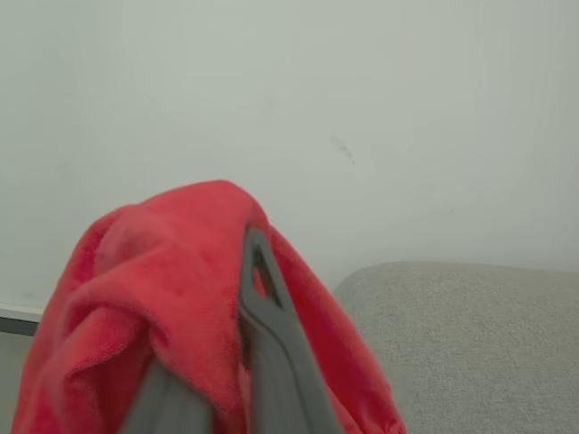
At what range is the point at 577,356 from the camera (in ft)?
1.182

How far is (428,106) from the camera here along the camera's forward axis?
1.907 ft

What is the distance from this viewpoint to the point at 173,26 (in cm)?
55.6

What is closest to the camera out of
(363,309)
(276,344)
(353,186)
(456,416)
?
(276,344)

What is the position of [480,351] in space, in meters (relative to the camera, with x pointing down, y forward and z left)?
(0.111, 0.371, -0.157)

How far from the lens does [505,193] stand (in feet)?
2.050

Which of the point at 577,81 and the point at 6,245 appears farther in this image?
the point at 6,245

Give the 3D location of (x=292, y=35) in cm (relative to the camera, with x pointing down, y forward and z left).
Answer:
(-23.5, 55.4, -0.3)

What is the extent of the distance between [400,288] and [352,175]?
210mm

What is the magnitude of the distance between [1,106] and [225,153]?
0.360 m

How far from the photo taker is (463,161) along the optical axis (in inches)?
23.97

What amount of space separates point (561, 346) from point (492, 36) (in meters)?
0.367

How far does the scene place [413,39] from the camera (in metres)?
0.548

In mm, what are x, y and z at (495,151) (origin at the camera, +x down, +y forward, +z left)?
(-88, 600, -271)

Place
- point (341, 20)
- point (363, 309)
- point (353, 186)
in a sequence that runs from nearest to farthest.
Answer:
point (363, 309)
point (341, 20)
point (353, 186)

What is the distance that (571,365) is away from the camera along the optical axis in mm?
352

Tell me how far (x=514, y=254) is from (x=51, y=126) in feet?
2.375

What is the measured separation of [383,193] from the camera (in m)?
0.637

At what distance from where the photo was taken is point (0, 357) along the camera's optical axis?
0.758 m

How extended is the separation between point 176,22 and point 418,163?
0.380 metres

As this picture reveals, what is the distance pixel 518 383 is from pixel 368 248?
350 mm

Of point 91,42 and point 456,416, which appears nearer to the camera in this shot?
point 456,416

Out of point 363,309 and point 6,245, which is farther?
point 6,245
